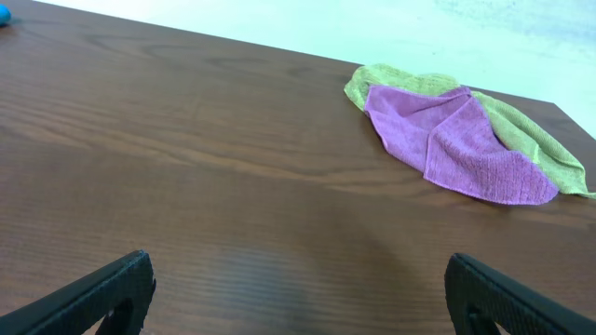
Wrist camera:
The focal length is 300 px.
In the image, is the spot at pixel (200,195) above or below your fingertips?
above
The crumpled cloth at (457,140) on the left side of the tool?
no
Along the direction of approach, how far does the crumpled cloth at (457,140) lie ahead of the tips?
approximately 0.286 m
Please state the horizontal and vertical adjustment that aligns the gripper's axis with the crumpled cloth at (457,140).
right by 0.202 m, down by 0.055 m
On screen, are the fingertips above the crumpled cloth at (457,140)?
no
